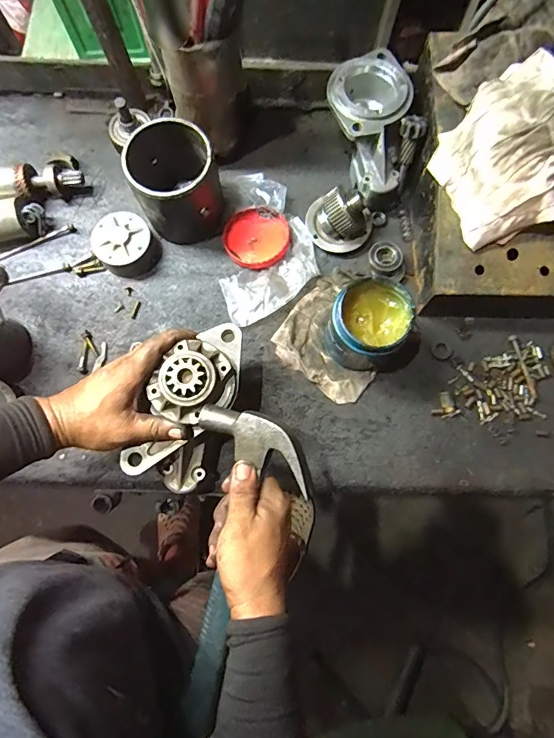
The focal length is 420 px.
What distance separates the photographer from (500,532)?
128.6 centimetres

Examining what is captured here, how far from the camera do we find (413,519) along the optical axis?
132.5 centimetres

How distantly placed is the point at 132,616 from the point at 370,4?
816mm

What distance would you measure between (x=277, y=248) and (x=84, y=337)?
0.948ft

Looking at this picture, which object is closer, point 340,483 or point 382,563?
point 340,483

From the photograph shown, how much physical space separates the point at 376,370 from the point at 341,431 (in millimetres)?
92

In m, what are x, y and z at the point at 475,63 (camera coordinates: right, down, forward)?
(0.233, -0.357, 0.490)

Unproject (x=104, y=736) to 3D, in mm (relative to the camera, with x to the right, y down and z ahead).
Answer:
(-119, 253, 288)

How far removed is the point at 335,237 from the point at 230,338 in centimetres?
22.0

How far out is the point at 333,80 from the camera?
1.793 ft

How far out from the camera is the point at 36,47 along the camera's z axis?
753mm

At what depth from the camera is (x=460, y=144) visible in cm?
47.8

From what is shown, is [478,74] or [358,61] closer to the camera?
[478,74]

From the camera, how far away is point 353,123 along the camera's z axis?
1.778 feet

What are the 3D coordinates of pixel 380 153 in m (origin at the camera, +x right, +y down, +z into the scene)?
(0.135, -0.281, 0.546)

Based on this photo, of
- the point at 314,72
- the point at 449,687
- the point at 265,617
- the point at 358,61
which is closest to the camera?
the point at 265,617

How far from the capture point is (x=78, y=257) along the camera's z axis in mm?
592

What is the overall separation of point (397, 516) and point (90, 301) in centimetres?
113.5

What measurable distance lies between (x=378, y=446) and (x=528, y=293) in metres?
0.257

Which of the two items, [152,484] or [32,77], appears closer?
[152,484]

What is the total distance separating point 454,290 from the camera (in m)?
0.501

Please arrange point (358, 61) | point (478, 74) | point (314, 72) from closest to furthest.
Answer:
point (478, 74), point (358, 61), point (314, 72)

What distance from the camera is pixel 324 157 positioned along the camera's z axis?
0.637 metres
